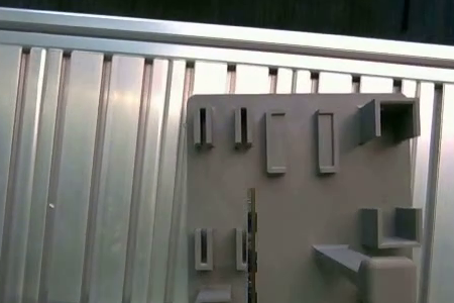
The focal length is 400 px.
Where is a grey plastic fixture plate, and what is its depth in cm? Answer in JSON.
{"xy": [324, 158], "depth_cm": 36.2}
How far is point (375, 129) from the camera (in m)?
0.33
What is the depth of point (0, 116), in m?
0.38
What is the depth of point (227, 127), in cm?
37.1
